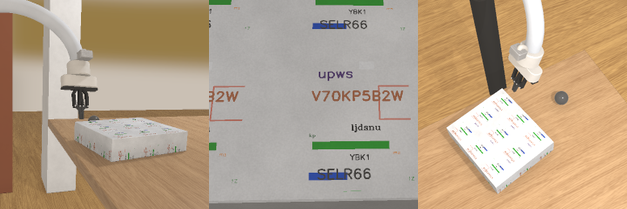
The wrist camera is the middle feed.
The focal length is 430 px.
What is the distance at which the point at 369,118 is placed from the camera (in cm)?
18.8

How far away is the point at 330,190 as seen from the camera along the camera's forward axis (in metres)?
0.176

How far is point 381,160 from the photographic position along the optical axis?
18.0cm

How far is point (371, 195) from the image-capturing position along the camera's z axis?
174 mm

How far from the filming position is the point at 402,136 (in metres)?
0.183

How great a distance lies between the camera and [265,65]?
20.3 centimetres

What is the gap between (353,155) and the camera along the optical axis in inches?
7.15
